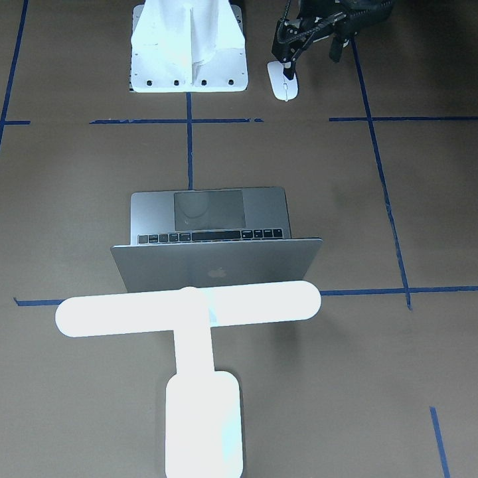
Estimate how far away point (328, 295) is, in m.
0.841
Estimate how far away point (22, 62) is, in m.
1.046
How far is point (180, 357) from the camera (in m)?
0.443
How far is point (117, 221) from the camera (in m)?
0.893
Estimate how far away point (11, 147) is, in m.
0.952
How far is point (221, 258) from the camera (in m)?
0.685
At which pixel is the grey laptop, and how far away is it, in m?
(198, 238), 0.877 m
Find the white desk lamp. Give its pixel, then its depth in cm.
(204, 427), 42.7 cm
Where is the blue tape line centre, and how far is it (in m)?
(190, 149), 0.965 m
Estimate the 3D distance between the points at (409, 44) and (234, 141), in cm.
53.0
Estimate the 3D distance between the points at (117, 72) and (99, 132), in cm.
16.9
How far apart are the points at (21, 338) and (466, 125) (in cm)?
101.6
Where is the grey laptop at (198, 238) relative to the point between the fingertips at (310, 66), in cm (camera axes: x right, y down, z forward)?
-19.2, 28.5, 11.0
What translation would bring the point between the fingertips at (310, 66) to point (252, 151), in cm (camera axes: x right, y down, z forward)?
-8.3, 10.1, 20.6
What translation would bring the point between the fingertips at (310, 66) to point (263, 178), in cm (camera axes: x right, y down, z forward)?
-6.2, 16.1, 18.2
